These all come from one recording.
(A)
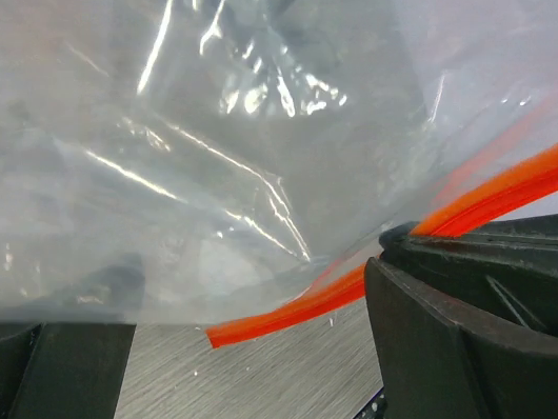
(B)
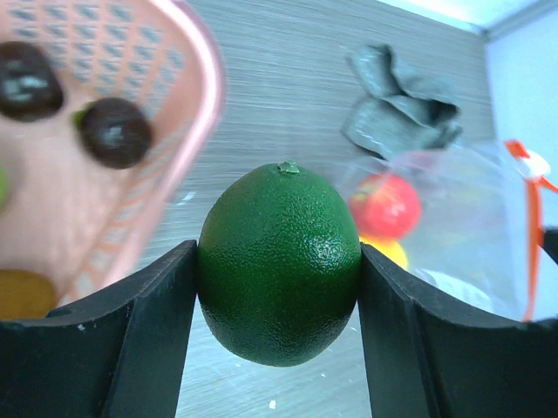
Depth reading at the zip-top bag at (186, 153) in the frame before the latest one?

The camera is 337 millimeters from the zip-top bag at (186, 153) in the frame before the latest one.

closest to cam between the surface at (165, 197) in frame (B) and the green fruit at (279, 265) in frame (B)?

The green fruit at (279, 265) in frame (B) is closer to the camera.

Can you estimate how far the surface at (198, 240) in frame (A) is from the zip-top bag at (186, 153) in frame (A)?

Roughly 73 millimeters in a straight line.

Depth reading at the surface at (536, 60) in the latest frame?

Roughly 702 millimeters.

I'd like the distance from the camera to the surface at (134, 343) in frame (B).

Estimated at 82 millimeters.

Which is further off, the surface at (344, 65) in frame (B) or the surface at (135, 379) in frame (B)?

The surface at (344, 65) in frame (B) lies farther out.

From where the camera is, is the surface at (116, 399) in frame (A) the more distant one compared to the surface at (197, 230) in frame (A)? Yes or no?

No

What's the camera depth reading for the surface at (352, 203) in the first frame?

It's roughly 422 millimeters from the lens.

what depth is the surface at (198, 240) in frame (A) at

Its depth is about 324 millimeters.

